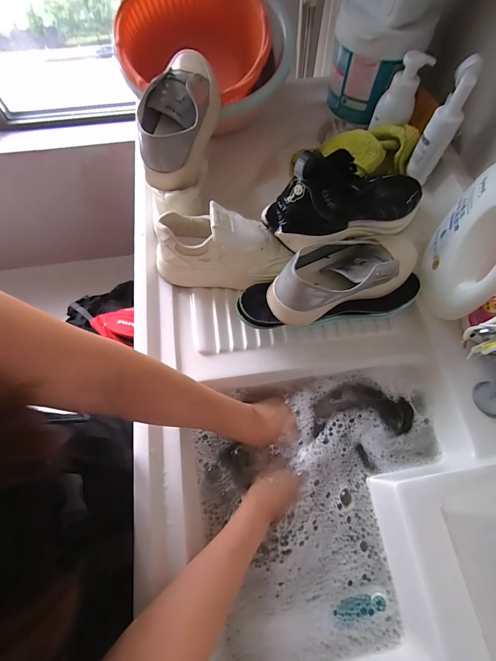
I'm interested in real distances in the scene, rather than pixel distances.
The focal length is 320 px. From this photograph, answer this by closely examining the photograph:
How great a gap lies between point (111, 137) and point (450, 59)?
1.108 metres

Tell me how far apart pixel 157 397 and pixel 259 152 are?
59.1 cm

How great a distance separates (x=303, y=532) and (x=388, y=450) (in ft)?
0.578

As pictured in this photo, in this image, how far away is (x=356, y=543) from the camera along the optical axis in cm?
44.4

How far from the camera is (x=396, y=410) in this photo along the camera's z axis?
511 millimetres

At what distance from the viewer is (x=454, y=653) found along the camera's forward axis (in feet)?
1.206

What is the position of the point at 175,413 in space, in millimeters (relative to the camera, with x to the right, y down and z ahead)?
(-87, 100, 390)

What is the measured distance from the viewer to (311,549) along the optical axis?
441mm

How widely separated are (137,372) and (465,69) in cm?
63.0

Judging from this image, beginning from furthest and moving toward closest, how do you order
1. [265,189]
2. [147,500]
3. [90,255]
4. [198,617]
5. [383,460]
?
[90,255], [265,189], [383,460], [147,500], [198,617]

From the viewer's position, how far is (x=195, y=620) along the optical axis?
1.004ft

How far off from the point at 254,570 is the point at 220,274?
16.71 inches

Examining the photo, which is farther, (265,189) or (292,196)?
(265,189)

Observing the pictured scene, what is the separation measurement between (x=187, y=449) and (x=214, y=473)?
52 millimetres

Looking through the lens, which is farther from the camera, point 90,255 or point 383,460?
point 90,255

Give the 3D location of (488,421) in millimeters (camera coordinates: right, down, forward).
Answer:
(347, 131, 469)

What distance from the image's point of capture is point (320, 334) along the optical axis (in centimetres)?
52.5

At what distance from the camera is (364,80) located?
2.018 ft

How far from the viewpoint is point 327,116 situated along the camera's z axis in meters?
0.720

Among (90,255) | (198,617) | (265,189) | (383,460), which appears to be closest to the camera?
(198,617)

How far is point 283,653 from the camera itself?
0.395 m

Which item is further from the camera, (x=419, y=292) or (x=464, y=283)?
(x=419, y=292)

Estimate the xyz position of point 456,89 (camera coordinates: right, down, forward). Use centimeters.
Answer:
(31.7, -36.6, 49.3)
